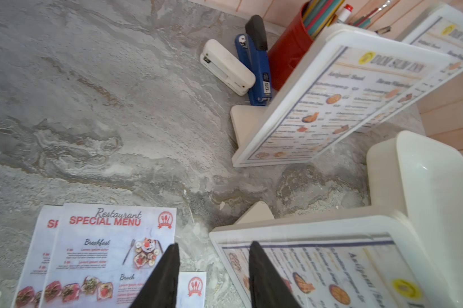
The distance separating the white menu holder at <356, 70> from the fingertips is 19.0 cm.
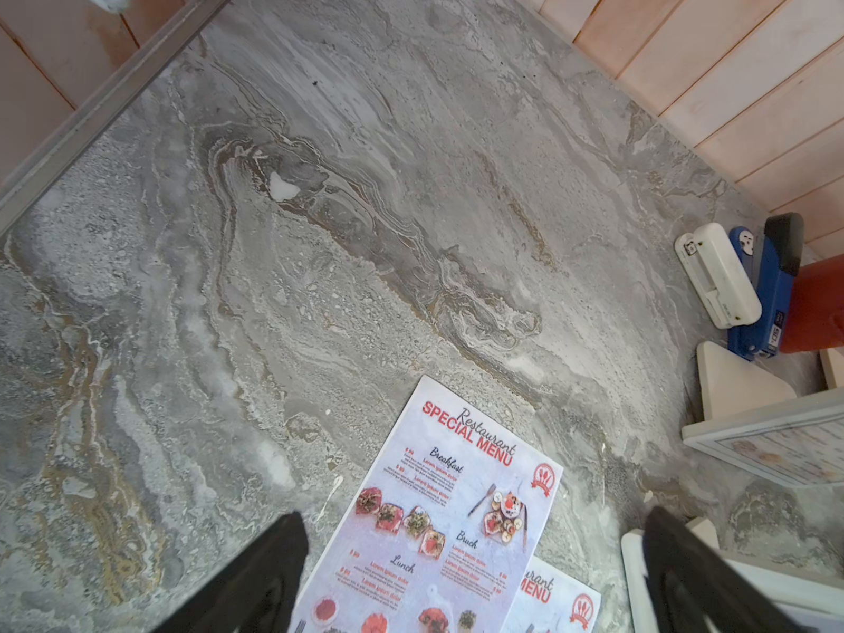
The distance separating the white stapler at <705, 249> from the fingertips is 37.0 cm.
